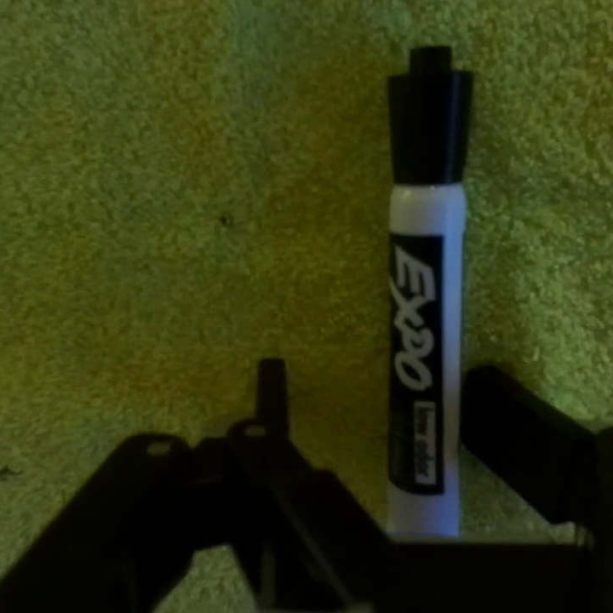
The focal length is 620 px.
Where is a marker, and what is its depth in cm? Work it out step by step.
Pixel: (432, 90)
Opposite edges: (391, 293), (461, 293)
Size in the image = 461 − 391 = 70 px
True size ≈ 1.6 cm
Depth = focal length × true size / size in the image = 620 × 1.6 / 70 = 14.2 cm
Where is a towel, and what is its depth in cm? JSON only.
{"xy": [69, 181], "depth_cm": 16.7}
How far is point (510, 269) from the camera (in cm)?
15.4
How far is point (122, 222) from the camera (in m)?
0.168
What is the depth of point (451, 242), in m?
0.143
